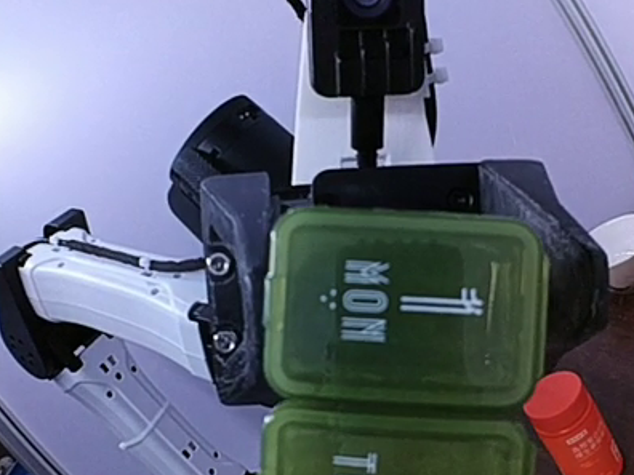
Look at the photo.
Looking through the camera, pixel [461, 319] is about 71 millimetres away.
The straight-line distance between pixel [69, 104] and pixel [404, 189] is 592 millimetres.
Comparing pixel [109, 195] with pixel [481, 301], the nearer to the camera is pixel [481, 301].
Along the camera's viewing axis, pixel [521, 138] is 733 millimetres out.
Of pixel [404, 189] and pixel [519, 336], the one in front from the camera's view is pixel [519, 336].
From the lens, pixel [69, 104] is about 622 millimetres away.
